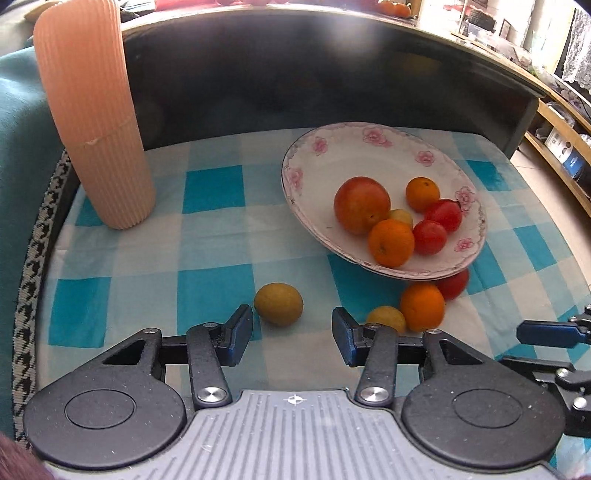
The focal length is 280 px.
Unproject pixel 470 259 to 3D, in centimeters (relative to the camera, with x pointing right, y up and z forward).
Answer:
(12.9, -0.7, 17.4)

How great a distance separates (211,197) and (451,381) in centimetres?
22.6

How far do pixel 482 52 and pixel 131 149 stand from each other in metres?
0.38

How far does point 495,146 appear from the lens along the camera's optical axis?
334mm

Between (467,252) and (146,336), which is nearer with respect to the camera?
(146,336)

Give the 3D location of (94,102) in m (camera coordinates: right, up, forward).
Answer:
(-0.121, 0.089, 0.116)

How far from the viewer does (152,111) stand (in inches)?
9.06

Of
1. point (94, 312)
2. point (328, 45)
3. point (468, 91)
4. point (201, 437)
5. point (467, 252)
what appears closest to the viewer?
point (201, 437)

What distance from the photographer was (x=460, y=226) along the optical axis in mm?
215

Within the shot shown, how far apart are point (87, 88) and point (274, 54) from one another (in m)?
0.17

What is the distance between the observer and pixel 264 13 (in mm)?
168

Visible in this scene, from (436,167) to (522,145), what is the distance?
1325 millimetres

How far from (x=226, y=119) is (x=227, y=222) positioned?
12.6 centimetres

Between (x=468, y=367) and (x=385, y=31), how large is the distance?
0.28 metres

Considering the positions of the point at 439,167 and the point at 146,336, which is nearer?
the point at 146,336

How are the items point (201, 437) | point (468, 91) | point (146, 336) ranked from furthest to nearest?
point (468, 91), point (146, 336), point (201, 437)

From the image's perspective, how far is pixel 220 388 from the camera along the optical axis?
62 mm

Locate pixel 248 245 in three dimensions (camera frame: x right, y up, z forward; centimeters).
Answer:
(-3.6, 0.4, 20.9)

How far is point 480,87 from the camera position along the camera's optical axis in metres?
0.26

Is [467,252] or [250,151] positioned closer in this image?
[467,252]

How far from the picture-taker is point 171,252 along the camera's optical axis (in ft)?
0.65

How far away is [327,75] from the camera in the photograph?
23.9 centimetres

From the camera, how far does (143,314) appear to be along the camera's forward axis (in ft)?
0.55
